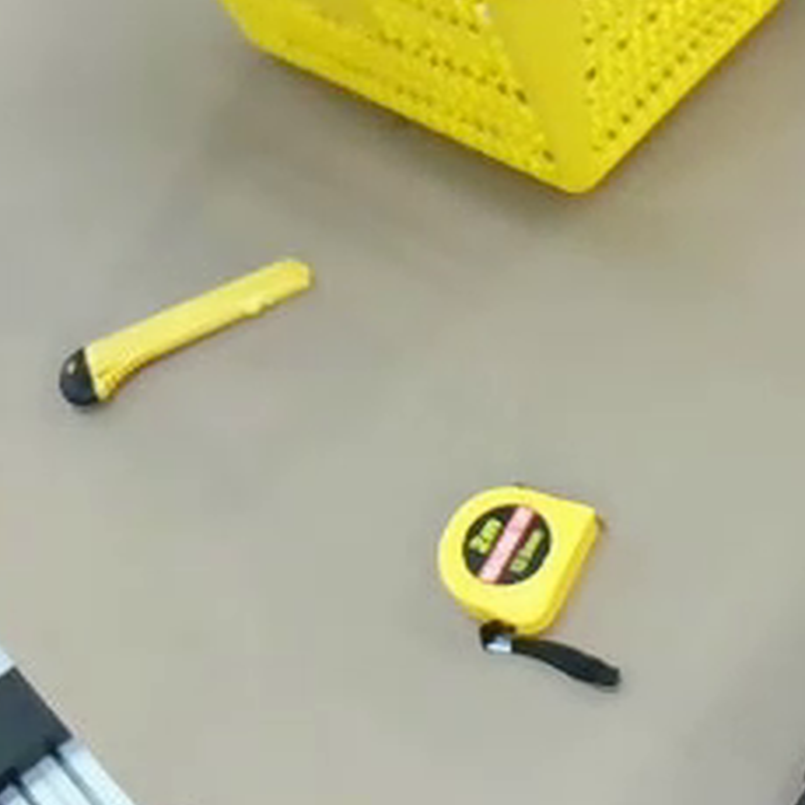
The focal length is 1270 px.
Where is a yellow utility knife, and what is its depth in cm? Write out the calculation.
Position in the image: (92, 376)
Edges: (64, 390), (296, 260)
Size in the image = sqrt((296 - 64)^2 + (390 - 260)^2) = 266 px
Real size: about 14.1 cm
Depth = focal length * real size / size in the image = 1270 * 14.1 / 266 = 67.3 cm
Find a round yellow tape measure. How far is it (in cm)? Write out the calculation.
Position in the image: (512, 551)
Edges: (513, 486), (532, 657)
Size in the image = sqrt((532 - 513)^2 + (657 - 486)^2) = 172 px
Real size: about 7.4 cm
Depth = focal length * real size / size in the image = 1270 * 7.4 / 172 = 54.6 cm
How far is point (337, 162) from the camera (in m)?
0.703
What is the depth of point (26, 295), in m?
0.704
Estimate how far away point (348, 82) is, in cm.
69.9
